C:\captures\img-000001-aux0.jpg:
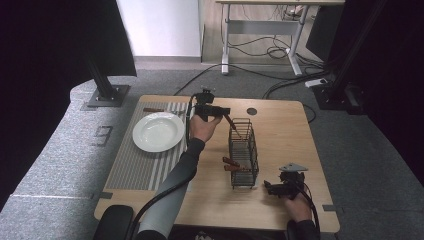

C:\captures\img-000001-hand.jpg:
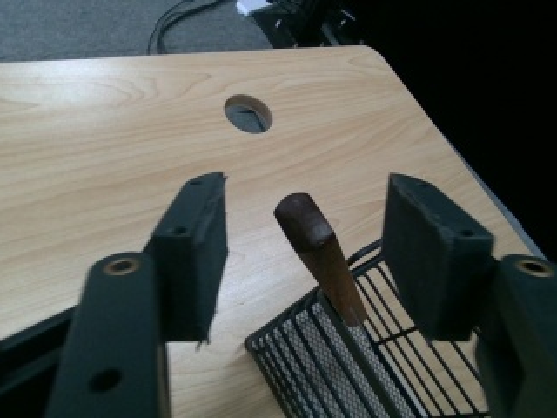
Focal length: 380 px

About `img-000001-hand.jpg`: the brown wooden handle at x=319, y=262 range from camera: 9 cm
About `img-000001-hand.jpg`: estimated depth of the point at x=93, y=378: 5 cm
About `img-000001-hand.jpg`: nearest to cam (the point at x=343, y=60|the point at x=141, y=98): the point at x=141, y=98
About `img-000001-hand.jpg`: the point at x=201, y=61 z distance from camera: 39 cm
